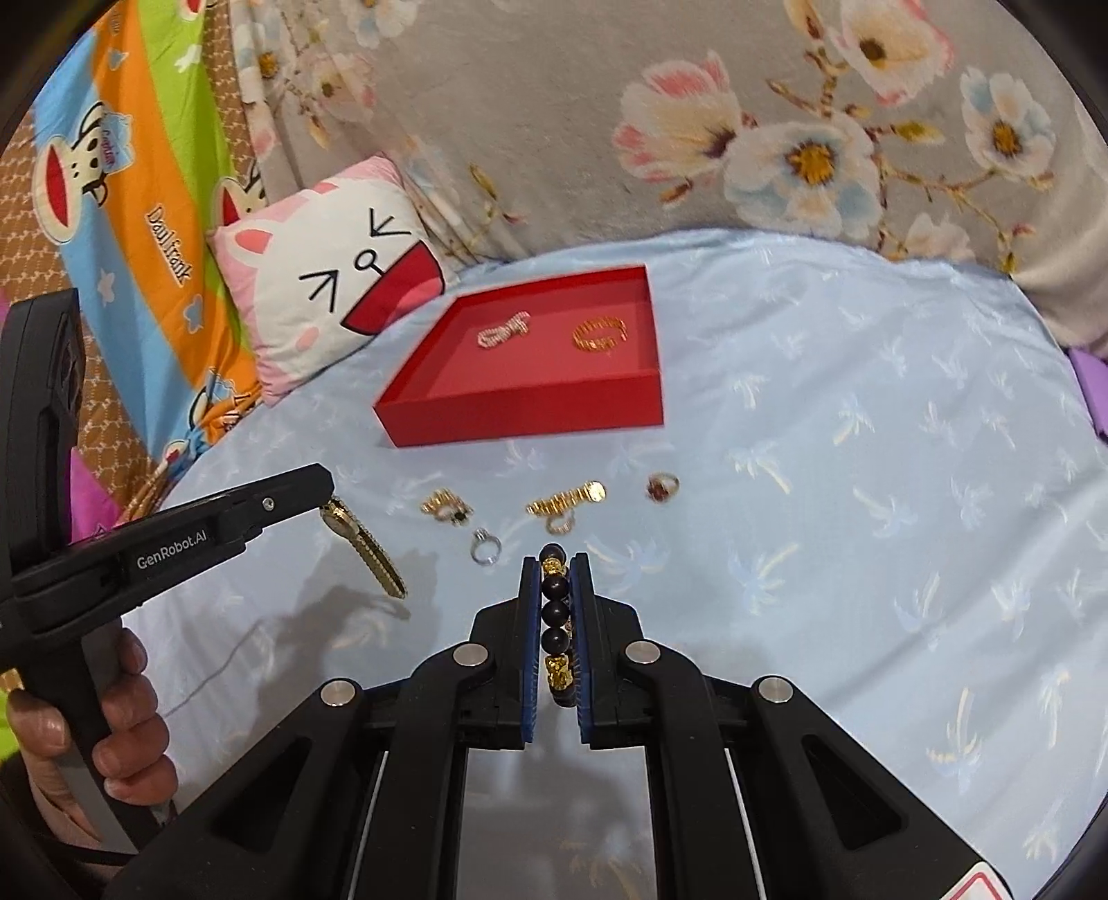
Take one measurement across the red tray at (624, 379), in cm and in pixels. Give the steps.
True size ≈ 25.6 cm
Opposite edges: (397, 373), (657, 344)
Size in the image = √((657 − 397)² + (373 − 344)²) = 262 px
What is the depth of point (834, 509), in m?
0.23
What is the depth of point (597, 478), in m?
0.30
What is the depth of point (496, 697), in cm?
6.7
